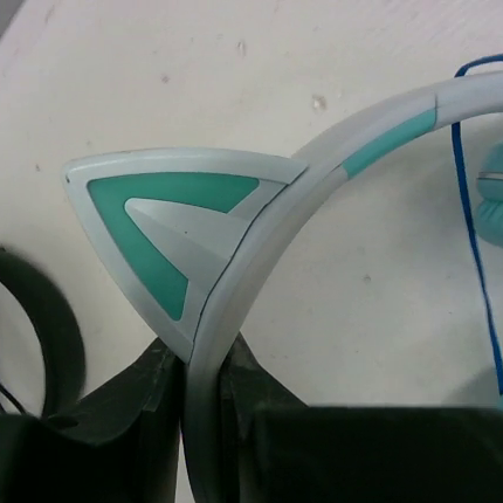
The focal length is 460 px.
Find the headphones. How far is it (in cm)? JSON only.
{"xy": [188, 227], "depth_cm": 10.4}
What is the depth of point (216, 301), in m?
0.107
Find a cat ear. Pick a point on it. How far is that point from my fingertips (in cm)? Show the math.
Where the fingertips would meet: at (201, 337), depth ≈ 14.9 cm
Cat ear: at (167, 213), depth ≈ 10.3 cm
Forward = object depth - fingertip depth = 10.3 - 14.9 = -4.6 cm
Right of the fingertips ≈ -0.6 cm
Down from the fingertips ≈ -3.3 cm
Total distance = √(forward² + right² + down²) = √((-4.6)² + (-0.6)² + (-3.3)²) = 5.7 cm
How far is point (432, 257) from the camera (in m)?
0.197
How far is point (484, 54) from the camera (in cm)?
17.2
